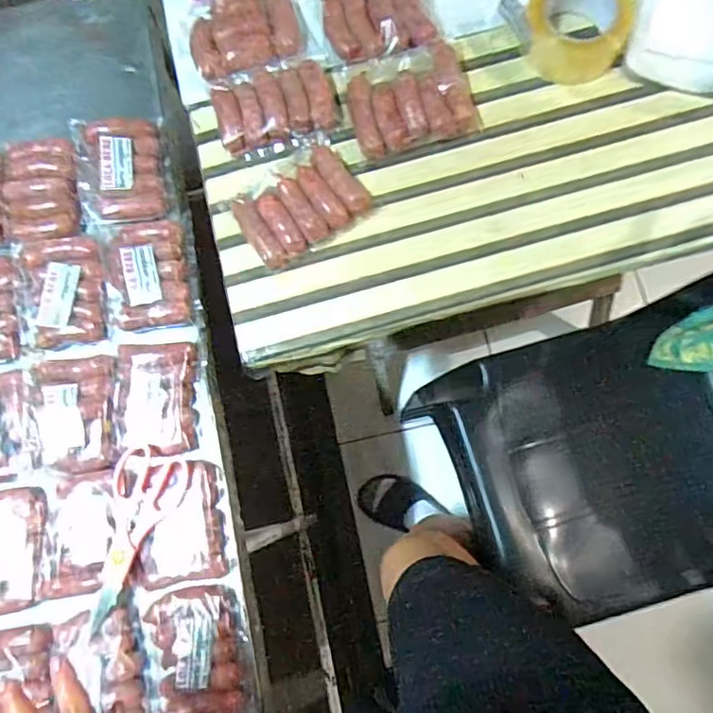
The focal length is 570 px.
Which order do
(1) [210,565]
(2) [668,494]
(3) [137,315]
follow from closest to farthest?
(1) [210,565]
(3) [137,315]
(2) [668,494]

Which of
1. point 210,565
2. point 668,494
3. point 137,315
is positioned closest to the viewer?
point 210,565

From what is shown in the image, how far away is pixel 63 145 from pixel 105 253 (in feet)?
0.509

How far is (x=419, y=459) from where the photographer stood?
4.143 ft

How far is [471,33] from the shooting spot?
676 millimetres

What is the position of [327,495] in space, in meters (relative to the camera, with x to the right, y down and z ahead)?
(-0.063, 0.310, 1.254)

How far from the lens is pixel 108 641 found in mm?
593

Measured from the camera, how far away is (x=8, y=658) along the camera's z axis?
1.966ft

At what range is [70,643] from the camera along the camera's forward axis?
0.603 metres

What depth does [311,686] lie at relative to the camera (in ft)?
3.364

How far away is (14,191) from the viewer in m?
0.708

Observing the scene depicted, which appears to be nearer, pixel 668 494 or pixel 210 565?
pixel 210 565

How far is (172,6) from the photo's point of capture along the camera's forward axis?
69.7cm

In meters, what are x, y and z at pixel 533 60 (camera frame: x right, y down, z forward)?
(0.201, -0.335, 0.645)

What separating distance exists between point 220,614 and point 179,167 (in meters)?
0.565

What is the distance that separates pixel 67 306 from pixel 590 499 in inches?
27.49

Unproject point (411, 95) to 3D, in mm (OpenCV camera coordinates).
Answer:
(62, -288, 632)

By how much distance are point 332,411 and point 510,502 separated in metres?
0.603

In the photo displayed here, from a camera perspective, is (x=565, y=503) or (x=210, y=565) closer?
(x=210, y=565)

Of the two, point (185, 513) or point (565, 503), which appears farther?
point (565, 503)

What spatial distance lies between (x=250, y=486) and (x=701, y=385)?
78.0 centimetres

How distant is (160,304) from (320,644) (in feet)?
2.376

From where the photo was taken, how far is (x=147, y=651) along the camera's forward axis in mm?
601
